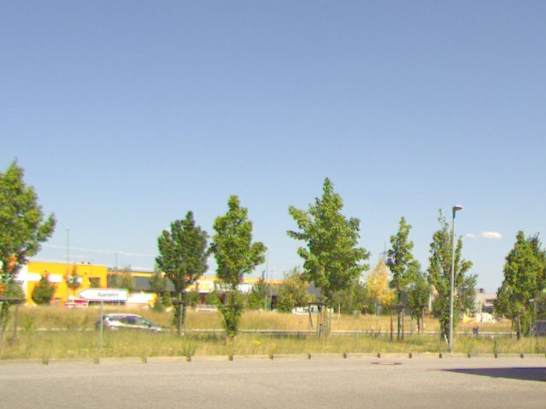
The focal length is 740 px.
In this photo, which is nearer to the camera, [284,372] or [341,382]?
[341,382]

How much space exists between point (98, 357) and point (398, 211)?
59.9 ft

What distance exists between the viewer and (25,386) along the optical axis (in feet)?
41.5

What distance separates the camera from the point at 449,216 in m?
25.9

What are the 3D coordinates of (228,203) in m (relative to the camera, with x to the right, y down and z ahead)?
(-1.48, -0.01, 27.40)

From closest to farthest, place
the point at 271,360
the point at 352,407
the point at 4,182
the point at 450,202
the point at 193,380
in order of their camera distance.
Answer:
1. the point at 352,407
2. the point at 193,380
3. the point at 271,360
4. the point at 4,182
5. the point at 450,202

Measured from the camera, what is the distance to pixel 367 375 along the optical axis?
1379cm

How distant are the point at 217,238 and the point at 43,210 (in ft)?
18.2

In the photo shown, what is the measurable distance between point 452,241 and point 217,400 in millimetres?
21017

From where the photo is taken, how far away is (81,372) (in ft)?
48.3

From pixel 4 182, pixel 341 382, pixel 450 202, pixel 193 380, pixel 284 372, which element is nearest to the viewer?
pixel 341 382

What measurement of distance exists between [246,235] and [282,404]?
1754cm

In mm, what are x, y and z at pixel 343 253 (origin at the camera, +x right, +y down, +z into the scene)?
(2874, 1887, 30242)

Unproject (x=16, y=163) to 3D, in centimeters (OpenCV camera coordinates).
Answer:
(-728, -105, 2394)

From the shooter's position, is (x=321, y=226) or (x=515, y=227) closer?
(x=321, y=226)

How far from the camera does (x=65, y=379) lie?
1367cm

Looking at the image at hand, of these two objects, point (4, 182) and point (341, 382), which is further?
point (4, 182)

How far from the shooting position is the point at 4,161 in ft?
78.2

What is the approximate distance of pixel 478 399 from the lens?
32.5 feet

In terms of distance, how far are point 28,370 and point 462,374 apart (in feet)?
27.5

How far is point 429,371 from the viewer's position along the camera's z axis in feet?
47.9

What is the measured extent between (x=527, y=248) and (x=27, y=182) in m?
21.4

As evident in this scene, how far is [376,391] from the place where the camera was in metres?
11.1
